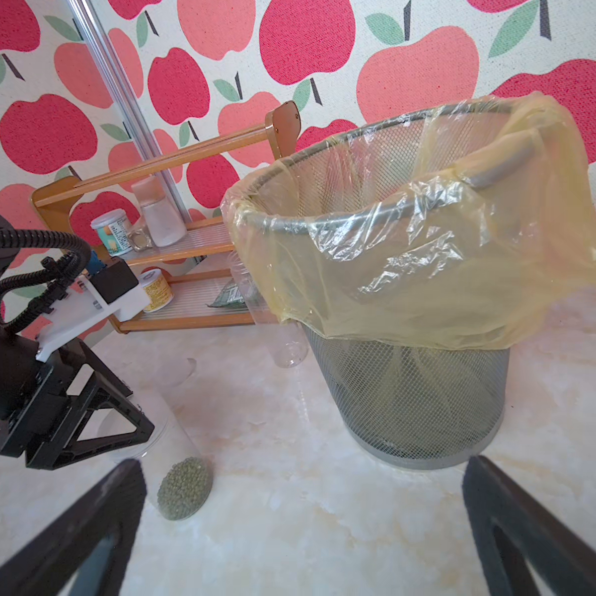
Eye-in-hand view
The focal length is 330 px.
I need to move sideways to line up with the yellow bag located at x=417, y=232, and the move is 6.0 cm right.
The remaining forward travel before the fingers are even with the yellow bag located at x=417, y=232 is 10.5 cm.
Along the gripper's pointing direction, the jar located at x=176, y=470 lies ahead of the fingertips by 16.9 cm.
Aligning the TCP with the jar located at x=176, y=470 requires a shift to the left.
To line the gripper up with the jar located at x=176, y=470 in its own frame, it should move 13.1 cm left and 22.8 cm down.
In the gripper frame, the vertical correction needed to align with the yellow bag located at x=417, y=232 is 3.4 cm up.
